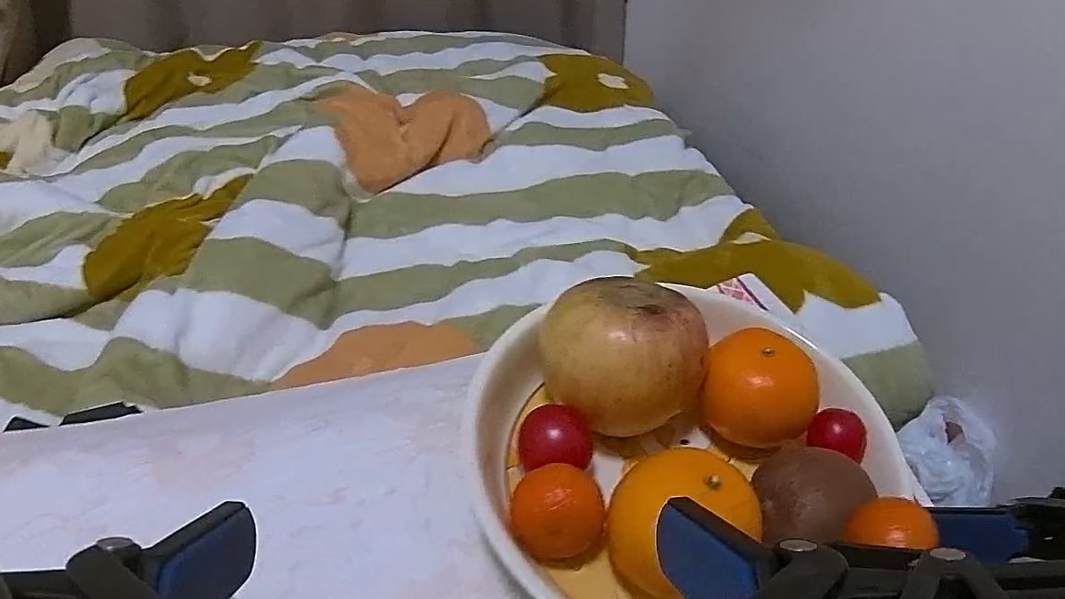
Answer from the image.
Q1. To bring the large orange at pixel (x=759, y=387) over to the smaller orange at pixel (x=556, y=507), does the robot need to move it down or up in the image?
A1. Down

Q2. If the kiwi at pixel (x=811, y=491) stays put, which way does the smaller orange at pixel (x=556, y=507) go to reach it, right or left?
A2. Right

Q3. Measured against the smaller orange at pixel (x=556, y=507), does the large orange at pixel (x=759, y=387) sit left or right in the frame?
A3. Right

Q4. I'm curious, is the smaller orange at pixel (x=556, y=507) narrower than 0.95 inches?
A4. No

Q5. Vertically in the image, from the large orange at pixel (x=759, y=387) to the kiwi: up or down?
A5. Down

